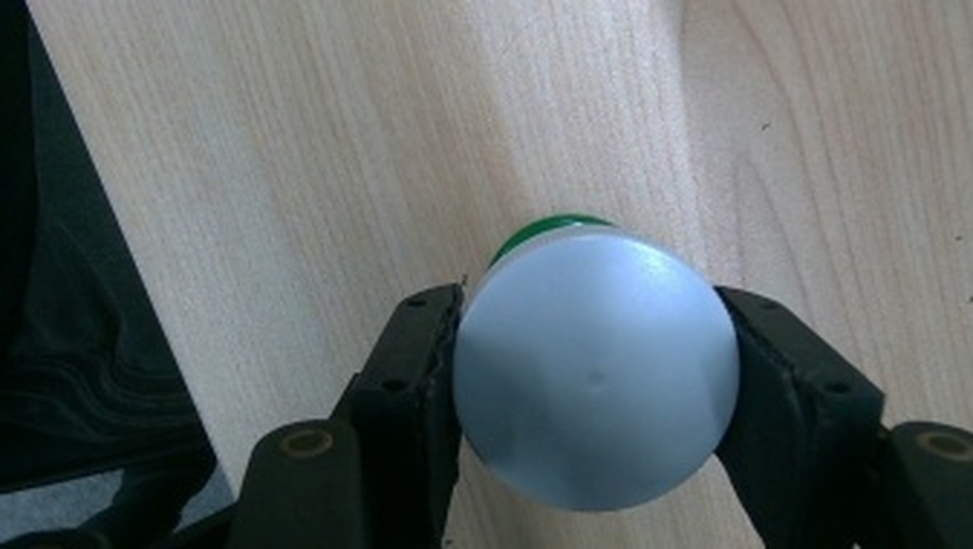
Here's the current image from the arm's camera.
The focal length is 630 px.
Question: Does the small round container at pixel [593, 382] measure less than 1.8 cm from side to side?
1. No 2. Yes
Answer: 1

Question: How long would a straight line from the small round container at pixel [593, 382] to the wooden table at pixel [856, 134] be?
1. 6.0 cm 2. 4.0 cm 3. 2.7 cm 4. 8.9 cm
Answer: 4

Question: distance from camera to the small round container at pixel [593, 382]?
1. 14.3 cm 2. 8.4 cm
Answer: 2

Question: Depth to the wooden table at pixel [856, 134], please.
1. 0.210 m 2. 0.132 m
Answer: 2

